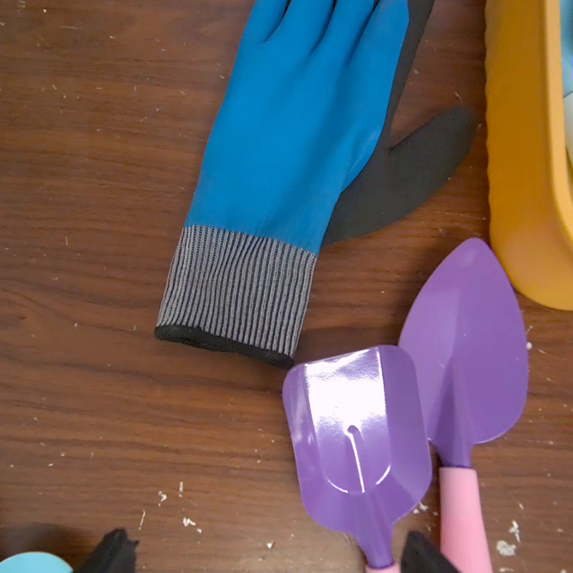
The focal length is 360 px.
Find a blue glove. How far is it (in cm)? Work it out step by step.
Location: (298, 124)
Edges: (210, 137), (349, 182)
Size in pixels = sqrt((349 - 210)^2 + (182 - 137)^2) = 146 px
Physical size: about 8.2 cm
Distance from the camera = focal length * physical size / size in pixels = 360 * 8.2 / 146 = 20.2 cm
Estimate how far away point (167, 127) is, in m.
0.22
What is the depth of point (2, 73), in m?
0.22
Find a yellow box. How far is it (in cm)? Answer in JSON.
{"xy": [560, 269], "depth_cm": 16.0}
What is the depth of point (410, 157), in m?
0.20
